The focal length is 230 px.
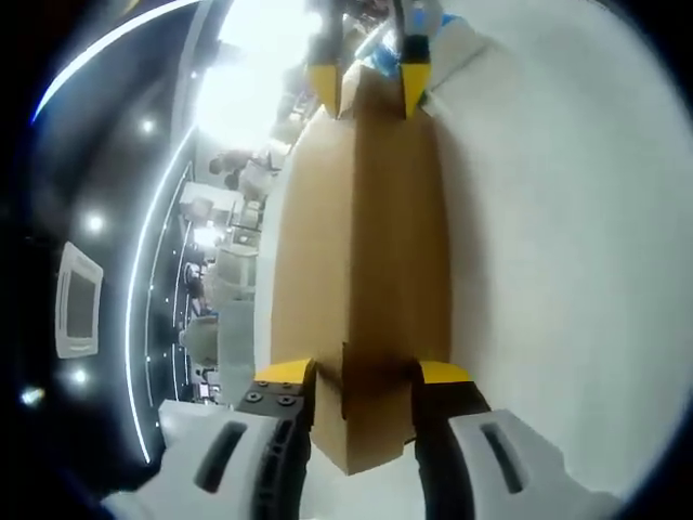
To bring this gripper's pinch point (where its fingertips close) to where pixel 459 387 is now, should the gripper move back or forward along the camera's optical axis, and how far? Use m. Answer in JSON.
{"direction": "back", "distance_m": 0.047}

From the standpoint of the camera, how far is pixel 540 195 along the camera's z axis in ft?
0.369

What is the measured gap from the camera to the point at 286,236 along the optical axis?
0.190 m

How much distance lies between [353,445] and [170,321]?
5506mm

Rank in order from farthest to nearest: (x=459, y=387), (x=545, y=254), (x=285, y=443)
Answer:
(x=545, y=254) → (x=459, y=387) → (x=285, y=443)

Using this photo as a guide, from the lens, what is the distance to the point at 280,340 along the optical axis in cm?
16.7

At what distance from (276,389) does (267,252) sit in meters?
0.725

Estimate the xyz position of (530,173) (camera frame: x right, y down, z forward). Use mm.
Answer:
(121, -63, 119)

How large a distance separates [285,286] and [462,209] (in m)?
0.154

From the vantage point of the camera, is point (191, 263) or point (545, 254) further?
point (191, 263)

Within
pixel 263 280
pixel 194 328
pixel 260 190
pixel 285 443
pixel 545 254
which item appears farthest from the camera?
pixel 260 190

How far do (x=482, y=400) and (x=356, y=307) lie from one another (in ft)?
0.236

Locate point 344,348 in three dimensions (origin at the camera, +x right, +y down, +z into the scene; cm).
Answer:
(-0.6, 4.1, 10.5)

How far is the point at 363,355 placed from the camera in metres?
0.107

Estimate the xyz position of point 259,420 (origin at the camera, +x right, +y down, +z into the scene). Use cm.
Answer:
(-3.2, 5.1, 5.6)

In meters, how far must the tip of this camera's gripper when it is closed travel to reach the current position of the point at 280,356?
0.073

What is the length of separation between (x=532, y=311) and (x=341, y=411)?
126 mm

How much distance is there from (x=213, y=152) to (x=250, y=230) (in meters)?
2.279

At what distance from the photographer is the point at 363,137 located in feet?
0.429

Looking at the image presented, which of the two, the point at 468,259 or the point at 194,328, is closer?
the point at 468,259

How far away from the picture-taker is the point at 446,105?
0.618 ft

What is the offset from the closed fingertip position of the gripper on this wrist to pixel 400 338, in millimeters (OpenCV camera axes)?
(26, -9, -4)

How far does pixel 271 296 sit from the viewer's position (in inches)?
24.48

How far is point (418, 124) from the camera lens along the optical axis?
0.174m

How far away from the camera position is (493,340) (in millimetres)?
130

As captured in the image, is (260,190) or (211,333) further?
(260,190)

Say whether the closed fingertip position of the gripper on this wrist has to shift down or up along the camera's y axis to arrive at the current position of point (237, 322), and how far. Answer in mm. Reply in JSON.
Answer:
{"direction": "down", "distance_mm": 206}
